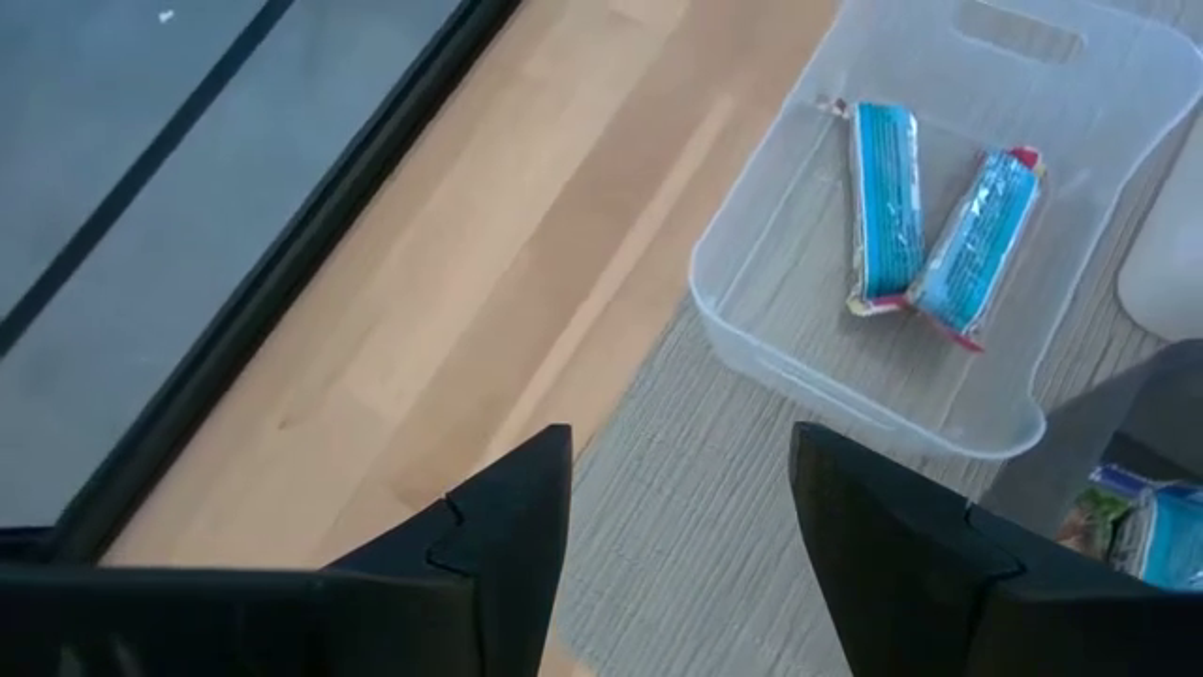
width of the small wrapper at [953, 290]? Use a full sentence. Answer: The true width of the small wrapper at [953, 290] is 3.2cm.
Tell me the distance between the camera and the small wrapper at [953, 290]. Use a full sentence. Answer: The range from the camera to the small wrapper at [953, 290] is 27.0cm.
